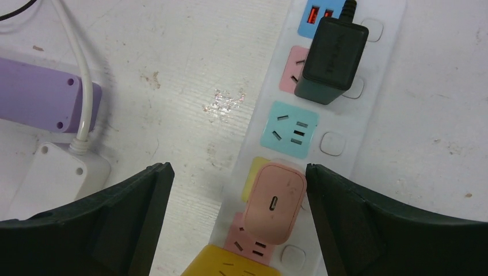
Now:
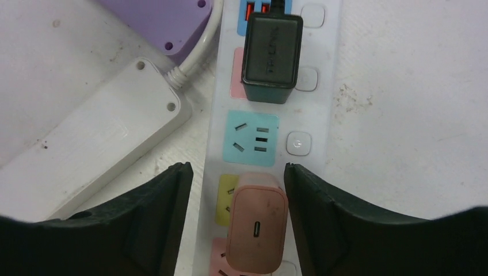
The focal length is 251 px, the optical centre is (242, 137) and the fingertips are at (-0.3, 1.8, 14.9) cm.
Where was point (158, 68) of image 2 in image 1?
[60, 145]
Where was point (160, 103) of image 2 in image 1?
[69, 172]
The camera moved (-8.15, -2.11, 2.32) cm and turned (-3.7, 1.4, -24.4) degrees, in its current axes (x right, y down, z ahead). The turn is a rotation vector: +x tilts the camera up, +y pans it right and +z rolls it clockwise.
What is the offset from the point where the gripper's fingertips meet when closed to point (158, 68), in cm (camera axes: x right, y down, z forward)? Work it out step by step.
In image 1: (60, 145)
Lens distortion: small
Corrected for the turn = (60, 145) rotated by (3.7, -1.4, 24.4) degrees = (66, 50)
Shift in x = 66 - 158 = -92 px
Pixels from centre = 66 - 242 = -176 px
Depth = (focal length · move right - pixels from centre · move ahead) / shift = (251 · (-8.15) - (-176) · 2.32) / (-92) = (-2045.65 - (-408.32)) / (-92) = -1637.33 / (-92) = 17.8 cm
Right of the camera = (x - centre x) · depth / focal length = (158 - 242) · 17.8 / 251 = -6.0 cm
Down from the camera = (y - centre y) · depth / focal length = (68 - 137) · 17.8 / 251 = -4.9 cm
Offset = (right, down, depth) - fingertips = (-6.0, -4.9, 17.8) - (-0.3, 1.8, 14.9) = (-5.7, -6.7, 2.9) cm
Would the fingertips close on that exact spot? no
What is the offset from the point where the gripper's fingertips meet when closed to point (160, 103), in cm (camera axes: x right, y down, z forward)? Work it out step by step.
In image 1: (69, 172)
Lens distortion: small
Corrected for the turn = (69, 172) rotated by (3.7, -1.4, 24.4) degrees = (64, 79)
Shift in x = 64 - 160 = -96 px
Pixels from centre = 64 - 242 = -178 px
Depth = (focal length · move right - pixels from centre · move ahead) / shift = (251 · (-8.15) - (-178) · 2.32) / (-96) = (-2045.65 - (-412.96)) / (-96) = -1632.69 / (-96) = 17.0 cm
Right of the camera = (x - centre x) · depth / focal length = (160 - 242) · 17.0 / 251 = -5.6 cm
Down from the camera = (y - centre y) · depth / focal length = (103 - 137) · 17.0 / 251 = -2.3 cm
Offset = (right, down, depth) - fingertips = (-5.6, -2.3, 17.0) - (-0.3, 1.8, 14.9) = (-5.3, -4.1, 2.1) cm
Would the fingertips close on that exact spot? no
